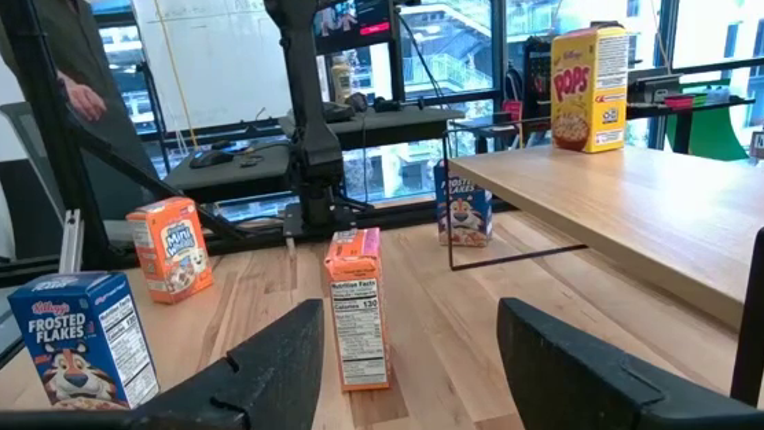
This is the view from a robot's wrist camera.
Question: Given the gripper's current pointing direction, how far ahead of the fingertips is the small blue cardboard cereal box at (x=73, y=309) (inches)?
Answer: 7.8

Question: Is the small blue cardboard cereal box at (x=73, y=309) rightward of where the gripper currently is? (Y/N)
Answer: N

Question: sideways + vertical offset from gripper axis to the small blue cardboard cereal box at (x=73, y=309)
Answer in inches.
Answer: left 9.4, then down 4.4

